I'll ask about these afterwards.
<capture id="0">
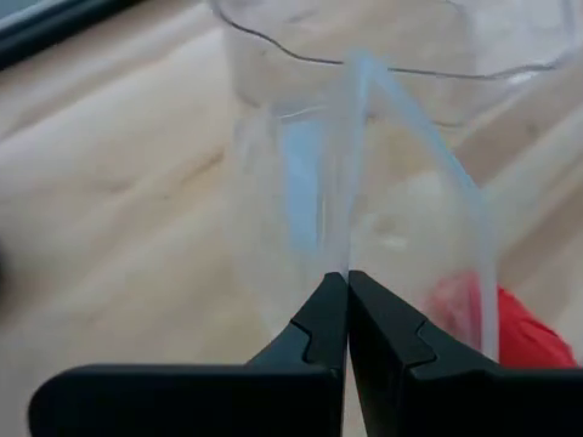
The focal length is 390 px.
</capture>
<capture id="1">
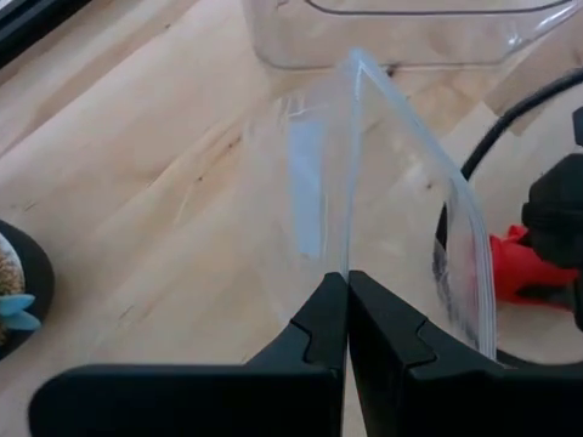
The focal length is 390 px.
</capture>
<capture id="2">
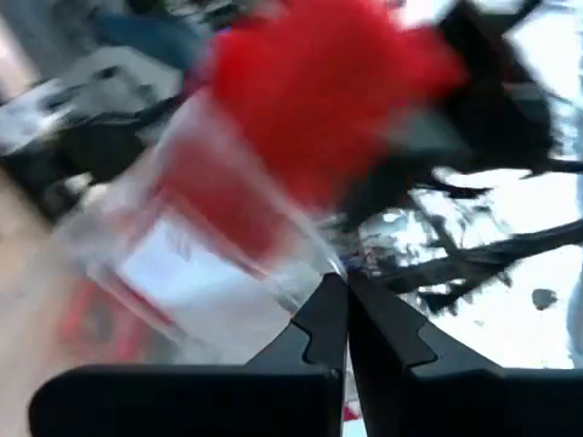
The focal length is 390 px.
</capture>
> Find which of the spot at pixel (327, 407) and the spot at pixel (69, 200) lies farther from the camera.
the spot at pixel (69, 200)
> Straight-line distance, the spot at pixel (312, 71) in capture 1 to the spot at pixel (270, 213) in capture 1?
12.3 cm
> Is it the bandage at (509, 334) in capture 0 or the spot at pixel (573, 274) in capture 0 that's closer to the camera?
the bandage at (509, 334) in capture 0
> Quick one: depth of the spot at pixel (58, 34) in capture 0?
34.2 cm
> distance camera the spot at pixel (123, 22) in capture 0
35.8 cm
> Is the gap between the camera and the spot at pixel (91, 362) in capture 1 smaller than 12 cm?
nope
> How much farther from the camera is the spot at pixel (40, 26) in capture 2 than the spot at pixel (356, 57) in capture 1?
165.2 cm
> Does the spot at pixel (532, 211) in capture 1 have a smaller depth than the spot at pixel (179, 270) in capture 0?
yep
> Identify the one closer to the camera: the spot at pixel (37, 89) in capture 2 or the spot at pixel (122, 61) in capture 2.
the spot at pixel (37, 89) in capture 2
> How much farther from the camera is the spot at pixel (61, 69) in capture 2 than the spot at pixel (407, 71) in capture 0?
166.4 cm
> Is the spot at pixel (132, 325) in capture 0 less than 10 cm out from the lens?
nope
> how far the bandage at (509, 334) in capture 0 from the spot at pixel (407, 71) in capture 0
25.2 cm
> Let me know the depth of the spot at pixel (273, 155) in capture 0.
33.9 cm
